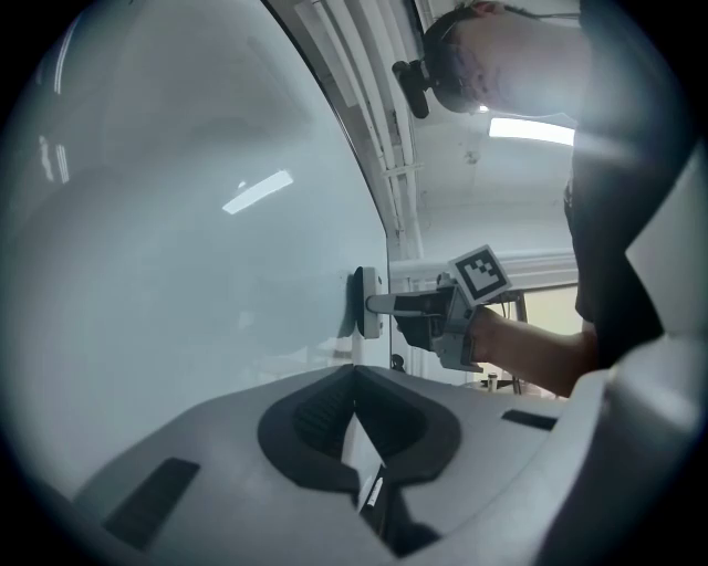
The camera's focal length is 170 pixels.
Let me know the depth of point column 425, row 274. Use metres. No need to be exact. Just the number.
1.9
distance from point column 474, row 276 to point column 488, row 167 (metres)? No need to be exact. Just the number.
2.7
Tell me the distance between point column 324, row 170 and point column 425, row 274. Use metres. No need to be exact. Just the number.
1.9
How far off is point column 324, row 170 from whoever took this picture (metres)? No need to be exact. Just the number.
0.2
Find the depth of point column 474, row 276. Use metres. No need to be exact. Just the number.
0.2
